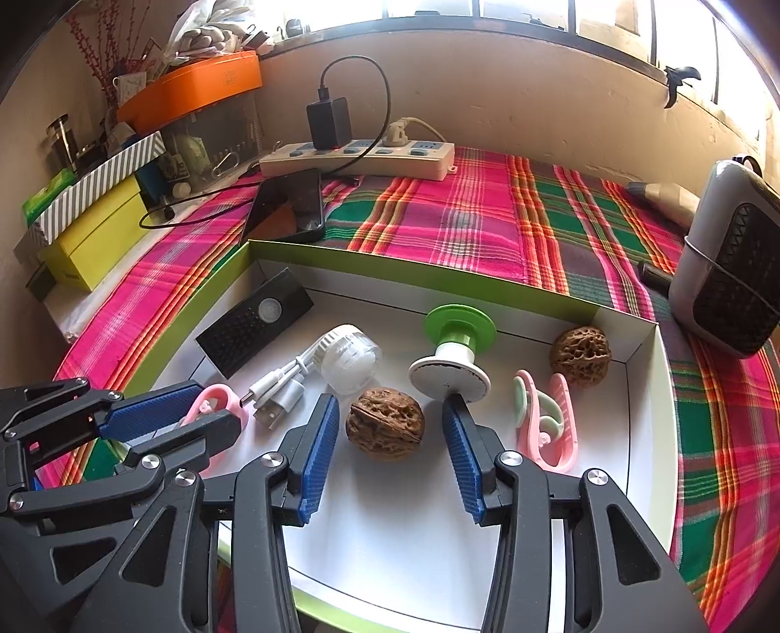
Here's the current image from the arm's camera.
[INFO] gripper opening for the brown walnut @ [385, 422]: 29 mm
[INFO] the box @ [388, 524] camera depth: 99 mm
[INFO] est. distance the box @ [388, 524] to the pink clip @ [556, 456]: 72 mm
